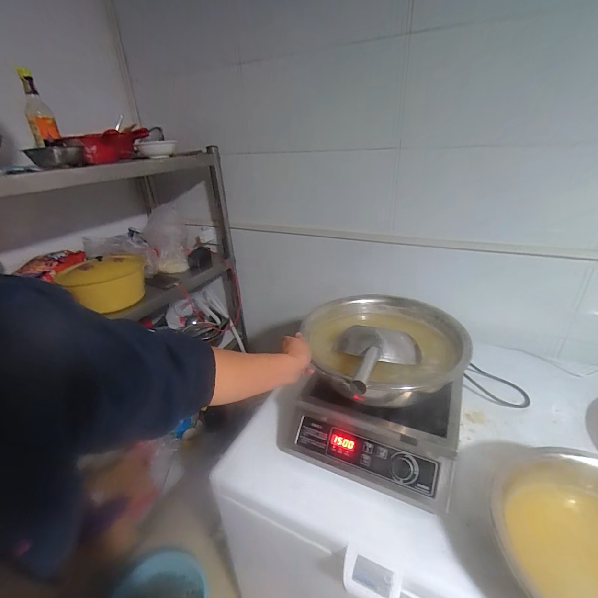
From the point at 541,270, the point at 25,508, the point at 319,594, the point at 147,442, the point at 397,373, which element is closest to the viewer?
the point at 25,508

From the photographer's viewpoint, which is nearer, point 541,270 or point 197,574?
point 541,270

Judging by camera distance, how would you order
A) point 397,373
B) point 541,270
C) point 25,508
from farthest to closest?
point 541,270 > point 397,373 > point 25,508

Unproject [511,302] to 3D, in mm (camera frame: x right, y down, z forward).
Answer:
(761, 14, 1165)

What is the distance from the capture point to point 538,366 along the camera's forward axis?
1.031 meters

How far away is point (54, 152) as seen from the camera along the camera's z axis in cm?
80.1

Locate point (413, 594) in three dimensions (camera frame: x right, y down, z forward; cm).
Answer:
(20.8, 54.0, 58.1)

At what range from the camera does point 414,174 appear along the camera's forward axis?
46.11 inches

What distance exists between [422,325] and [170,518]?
134.3 cm

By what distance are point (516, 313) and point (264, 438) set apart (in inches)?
38.78

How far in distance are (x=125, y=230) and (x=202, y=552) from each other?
1413 millimetres

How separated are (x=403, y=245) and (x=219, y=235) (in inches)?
33.25

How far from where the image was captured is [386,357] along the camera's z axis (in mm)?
698

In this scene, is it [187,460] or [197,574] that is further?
[187,460]

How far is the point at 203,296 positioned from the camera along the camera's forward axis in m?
1.583

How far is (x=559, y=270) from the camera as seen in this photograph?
1.044 m

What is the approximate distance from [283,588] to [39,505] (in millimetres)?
1389

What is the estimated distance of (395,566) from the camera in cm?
58.3

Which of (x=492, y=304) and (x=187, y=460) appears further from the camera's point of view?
(x=187, y=460)

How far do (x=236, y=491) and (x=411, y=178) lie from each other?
1.142 metres

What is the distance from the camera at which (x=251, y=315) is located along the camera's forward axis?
1712mm

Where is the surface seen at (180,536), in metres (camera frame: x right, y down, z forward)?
(-0.499, 0.996, 1.324)

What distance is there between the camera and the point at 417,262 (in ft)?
4.049
